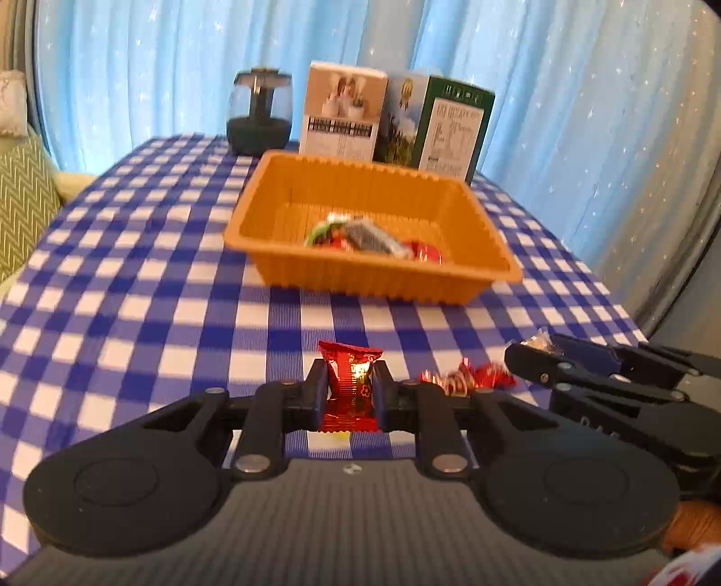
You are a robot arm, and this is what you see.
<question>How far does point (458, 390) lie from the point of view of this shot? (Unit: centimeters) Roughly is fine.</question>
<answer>24 cm</answer>
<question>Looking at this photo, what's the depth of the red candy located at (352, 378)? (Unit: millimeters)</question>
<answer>146 mm</answer>
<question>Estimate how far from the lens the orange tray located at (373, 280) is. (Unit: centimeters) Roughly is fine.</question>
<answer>30 cm</answer>
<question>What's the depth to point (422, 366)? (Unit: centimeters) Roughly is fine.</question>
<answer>27 cm</answer>
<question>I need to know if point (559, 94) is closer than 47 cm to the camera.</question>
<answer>No</answer>
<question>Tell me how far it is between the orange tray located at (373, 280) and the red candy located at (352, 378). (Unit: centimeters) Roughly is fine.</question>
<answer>17 cm</answer>
